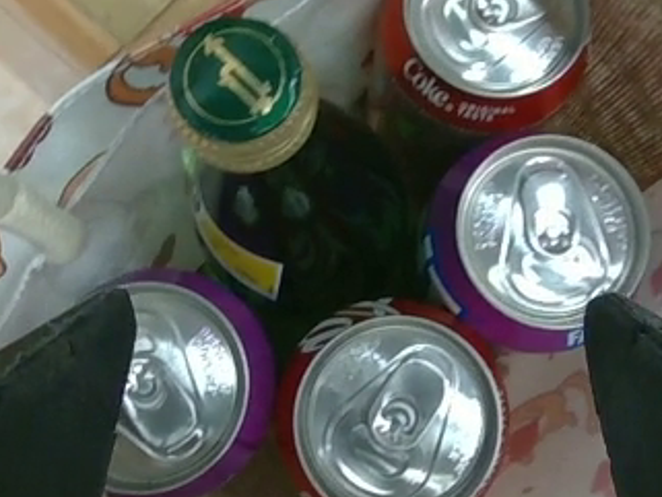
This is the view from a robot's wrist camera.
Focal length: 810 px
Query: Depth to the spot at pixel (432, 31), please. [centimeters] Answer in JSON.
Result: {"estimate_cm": 22.6}
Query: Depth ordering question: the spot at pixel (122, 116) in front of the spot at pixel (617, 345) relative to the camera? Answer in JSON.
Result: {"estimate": false}
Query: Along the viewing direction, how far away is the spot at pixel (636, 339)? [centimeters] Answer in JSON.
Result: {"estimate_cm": 12.2}
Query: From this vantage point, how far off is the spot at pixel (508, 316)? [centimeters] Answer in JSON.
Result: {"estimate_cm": 21.7}
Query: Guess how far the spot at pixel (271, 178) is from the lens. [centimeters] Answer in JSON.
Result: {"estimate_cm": 19.3}
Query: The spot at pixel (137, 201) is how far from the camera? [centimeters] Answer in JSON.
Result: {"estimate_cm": 23.9}
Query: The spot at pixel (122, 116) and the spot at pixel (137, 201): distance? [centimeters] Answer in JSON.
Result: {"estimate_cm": 3.8}
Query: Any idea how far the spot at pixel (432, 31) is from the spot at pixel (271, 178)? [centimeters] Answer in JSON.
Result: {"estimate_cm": 7.1}
